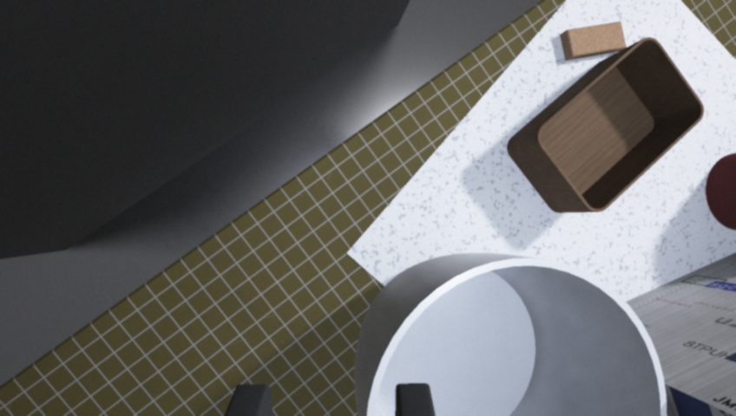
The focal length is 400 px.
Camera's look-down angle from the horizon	81 deg
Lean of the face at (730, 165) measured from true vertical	2 deg
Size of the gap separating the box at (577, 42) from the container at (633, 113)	0.2 inches
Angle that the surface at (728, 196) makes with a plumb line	2 deg
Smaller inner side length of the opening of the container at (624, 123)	2.8 inches
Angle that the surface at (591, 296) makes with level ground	89 deg
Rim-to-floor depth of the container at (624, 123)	1.6 inches
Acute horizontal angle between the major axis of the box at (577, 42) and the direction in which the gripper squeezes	12 deg
